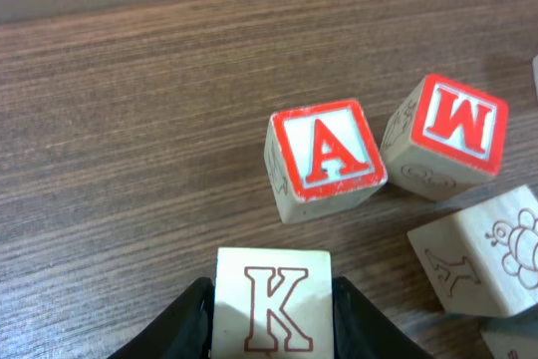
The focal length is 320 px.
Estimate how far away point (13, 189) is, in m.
0.118
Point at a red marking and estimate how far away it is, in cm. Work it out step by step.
Pixel: (375, 179)
Edges: (284, 159), (373, 137)
Apparent size = sqrt((373 - 284)**2 + (159 - 137)**2) = 92 px
True size ~ 2.9 cm
Depth = focal length * true size / apparent size = 320 * 2.9 / 92 = 10.1 cm
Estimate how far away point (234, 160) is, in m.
0.130
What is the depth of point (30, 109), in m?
0.130
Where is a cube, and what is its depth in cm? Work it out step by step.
Pixel: (498, 260)
Edges: (472, 207), (523, 309)
Apparent size = sqrt((523 - 472)**2 + (309 - 207)**2) = 114 px
True size ~ 3.0 cm
Depth = focal length * true size / apparent size = 320 * 3.0 / 114 = 8.4 cm
